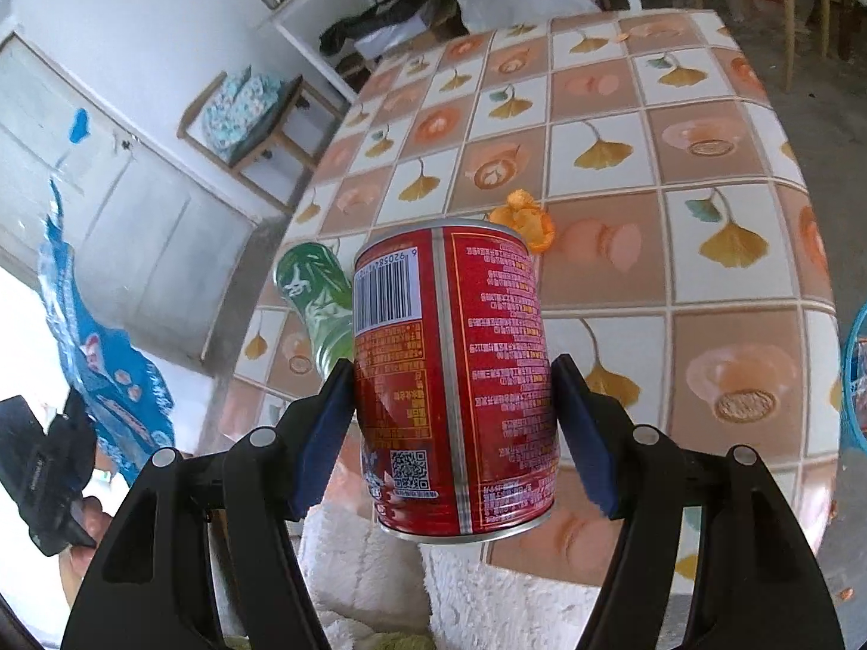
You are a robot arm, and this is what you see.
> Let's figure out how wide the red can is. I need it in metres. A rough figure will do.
The width of the red can is 0.06 m.
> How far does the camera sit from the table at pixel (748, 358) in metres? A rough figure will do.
The distance between the lens and the table is 0.16 m.
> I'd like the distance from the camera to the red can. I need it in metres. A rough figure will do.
The distance between the camera and the red can comes out to 0.09 m.
